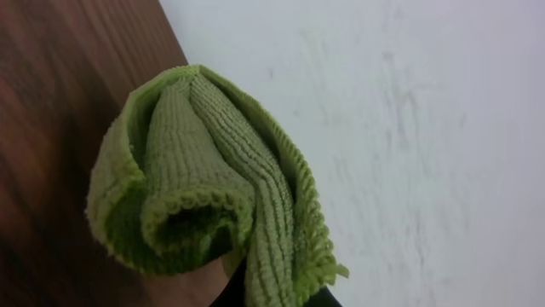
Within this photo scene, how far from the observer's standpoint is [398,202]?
26.6 cm

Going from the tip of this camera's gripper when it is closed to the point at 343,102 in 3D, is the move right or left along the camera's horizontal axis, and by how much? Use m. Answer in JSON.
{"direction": "right", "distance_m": 0.059}

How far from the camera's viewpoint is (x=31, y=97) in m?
0.14

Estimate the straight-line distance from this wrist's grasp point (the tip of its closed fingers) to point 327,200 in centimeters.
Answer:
20.1

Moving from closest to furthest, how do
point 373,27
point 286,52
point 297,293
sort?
point 297,293, point 373,27, point 286,52

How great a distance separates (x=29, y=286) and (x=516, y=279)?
1.257 feet

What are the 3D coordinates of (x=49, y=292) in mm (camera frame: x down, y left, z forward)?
(66, 108, 131)

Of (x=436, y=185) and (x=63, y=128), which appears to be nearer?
(x=63, y=128)

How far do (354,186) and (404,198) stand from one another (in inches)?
1.87

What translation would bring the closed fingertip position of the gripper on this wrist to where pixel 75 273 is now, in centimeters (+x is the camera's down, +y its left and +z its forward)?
(2.8, 10.2, 4.6)

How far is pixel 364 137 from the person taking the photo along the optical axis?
24.4 centimetres

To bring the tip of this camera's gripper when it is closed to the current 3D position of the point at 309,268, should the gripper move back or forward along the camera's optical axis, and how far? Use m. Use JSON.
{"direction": "back", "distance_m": 0.027}

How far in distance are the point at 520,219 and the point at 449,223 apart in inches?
2.16

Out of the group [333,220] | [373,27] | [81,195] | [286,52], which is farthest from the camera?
[333,220]

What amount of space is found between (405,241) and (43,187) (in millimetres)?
301

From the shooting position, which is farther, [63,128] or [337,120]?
[337,120]

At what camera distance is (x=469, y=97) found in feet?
0.68

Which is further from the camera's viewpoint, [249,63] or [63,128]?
[249,63]

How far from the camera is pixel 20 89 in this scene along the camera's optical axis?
0.433 feet

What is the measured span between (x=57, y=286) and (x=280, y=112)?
194mm

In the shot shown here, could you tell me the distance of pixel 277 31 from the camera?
0.731 ft

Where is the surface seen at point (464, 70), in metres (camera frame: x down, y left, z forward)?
(-0.061, -0.138, 0.198)

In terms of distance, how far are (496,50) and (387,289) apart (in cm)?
26.7

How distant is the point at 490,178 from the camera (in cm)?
23.1

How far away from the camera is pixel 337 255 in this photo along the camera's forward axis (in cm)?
32.0

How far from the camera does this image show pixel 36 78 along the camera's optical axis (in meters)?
0.14

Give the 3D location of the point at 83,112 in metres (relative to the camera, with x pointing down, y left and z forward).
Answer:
(-0.023, 0.108, 0.154)
